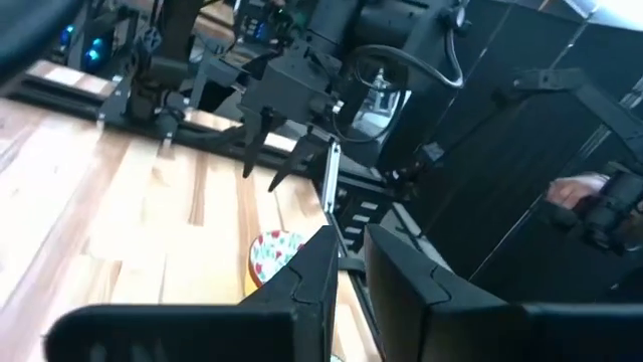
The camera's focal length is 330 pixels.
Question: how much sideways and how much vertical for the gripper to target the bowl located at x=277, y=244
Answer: 7.4 centimeters to the left, 17.5 centimeters down

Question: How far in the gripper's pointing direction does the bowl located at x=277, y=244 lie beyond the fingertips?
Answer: 29.5 centimeters

